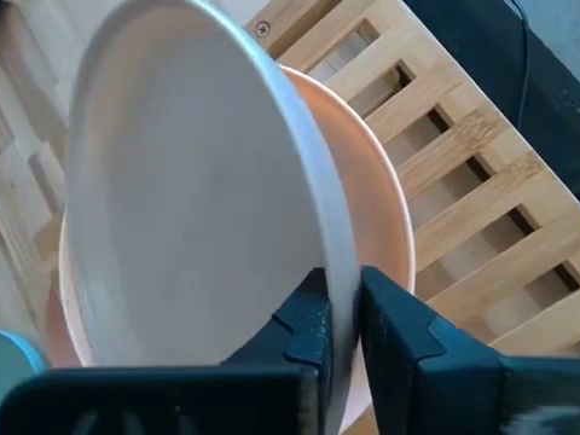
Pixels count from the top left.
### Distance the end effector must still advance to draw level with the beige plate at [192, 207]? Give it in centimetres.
Roughly 5.3 centimetres.

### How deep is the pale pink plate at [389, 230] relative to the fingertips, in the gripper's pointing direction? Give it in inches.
Roughly 1.9 inches.

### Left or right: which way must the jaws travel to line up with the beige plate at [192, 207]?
Left.

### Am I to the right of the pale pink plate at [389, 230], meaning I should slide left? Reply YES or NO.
NO.

